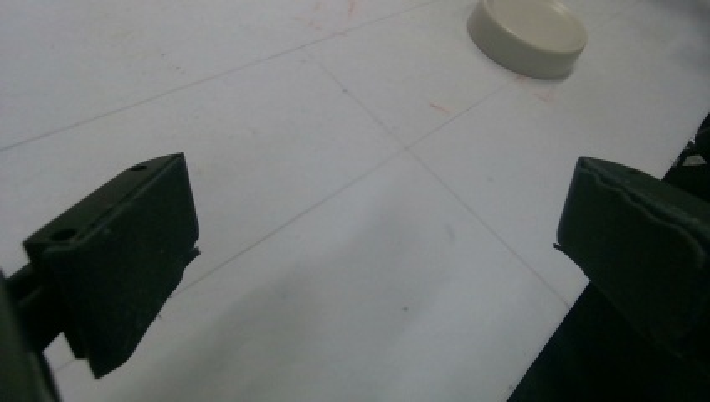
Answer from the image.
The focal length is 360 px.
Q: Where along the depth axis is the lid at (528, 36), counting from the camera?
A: 9.5 inches
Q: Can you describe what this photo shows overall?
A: The view looks down past two dark gripper fingers, one on each side, at a pale surface marked with thin crossing lines. A shallow, round, light-coloured object sits near the top right. There are a few small reddish marks on the surface, and a dark area lies beyond its edge at the lower right.
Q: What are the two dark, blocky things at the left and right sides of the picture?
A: They are the fingers of the gripper.
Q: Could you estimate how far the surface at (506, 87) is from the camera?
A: 9.5 inches
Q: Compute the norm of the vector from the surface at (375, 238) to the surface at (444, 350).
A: 2.1 inches
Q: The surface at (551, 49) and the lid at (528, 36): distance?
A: 0.7 inches
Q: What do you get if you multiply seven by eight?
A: Seven multiplied by eight is fifty-six.
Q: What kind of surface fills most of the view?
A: A flat, whitish surface with thin lines
